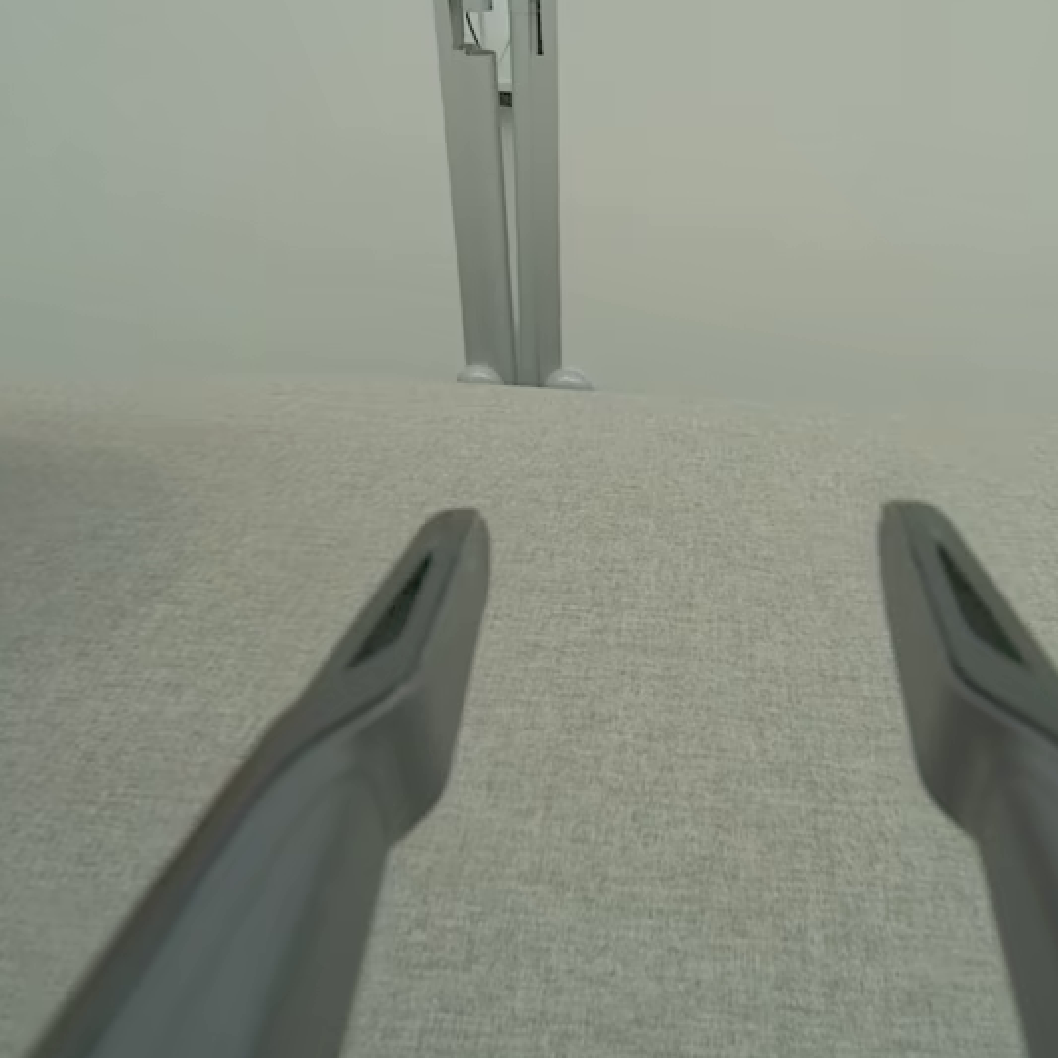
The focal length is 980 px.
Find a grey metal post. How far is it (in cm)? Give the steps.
Position in the image: (479, 147)
Opposite edges: (437, 69), (558, 63)
Apparent size = sqrt((558 - 437)**2 + (69 - 63)**2) = 121 px
True size ~ 8.1 cm
Distance from the camera = focal length * true size / apparent size = 980 * 8.1 / 121 = 65.6 cm
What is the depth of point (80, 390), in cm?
42.2
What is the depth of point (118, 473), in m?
0.352
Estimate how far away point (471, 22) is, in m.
0.633
